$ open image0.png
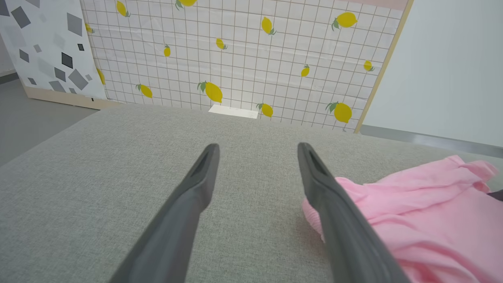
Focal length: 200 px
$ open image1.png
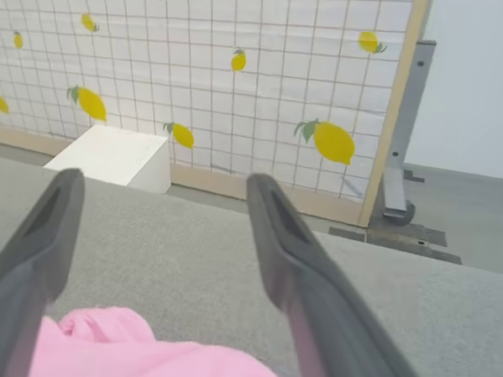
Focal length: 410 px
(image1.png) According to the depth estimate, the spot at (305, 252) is 8.8 cm from the camera.
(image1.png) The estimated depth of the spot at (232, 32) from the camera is 80.5 cm.
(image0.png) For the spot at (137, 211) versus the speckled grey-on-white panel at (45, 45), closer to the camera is the spot at (137, 211).
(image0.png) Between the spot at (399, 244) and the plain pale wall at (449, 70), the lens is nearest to the spot at (399, 244).
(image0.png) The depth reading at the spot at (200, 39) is 77.8 cm.
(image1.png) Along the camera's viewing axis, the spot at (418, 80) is 87.7 cm out.
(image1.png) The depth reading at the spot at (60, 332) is 24.7 cm.
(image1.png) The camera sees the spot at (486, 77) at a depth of 88.6 cm.
